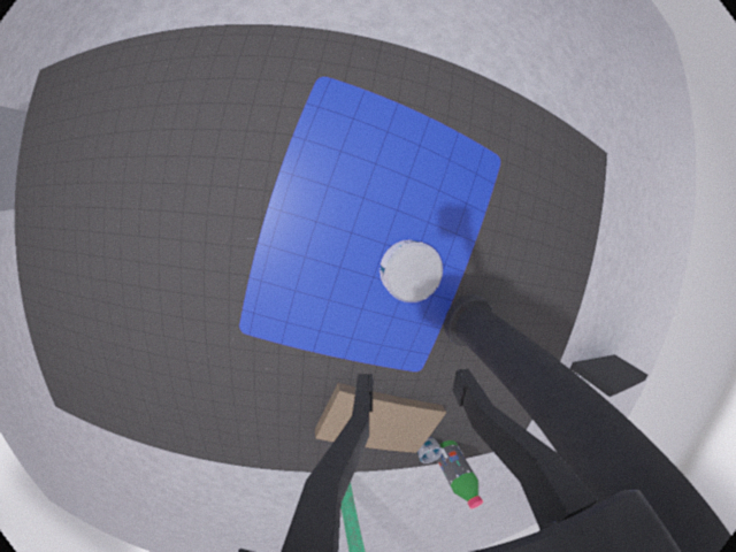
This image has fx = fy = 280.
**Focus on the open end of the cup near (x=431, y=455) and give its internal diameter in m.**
roughly 0.046 meters

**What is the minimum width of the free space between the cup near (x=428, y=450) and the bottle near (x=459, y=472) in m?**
roughly 0.012 meters

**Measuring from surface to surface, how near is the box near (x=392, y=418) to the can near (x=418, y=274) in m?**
roughly 0.175 meters

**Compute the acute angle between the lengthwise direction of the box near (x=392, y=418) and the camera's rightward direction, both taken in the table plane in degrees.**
roughly 25 deg

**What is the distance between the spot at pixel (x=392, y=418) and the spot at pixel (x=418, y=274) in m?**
roughly 0.267 meters

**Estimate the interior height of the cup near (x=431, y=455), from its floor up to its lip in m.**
roughly 0.035 meters

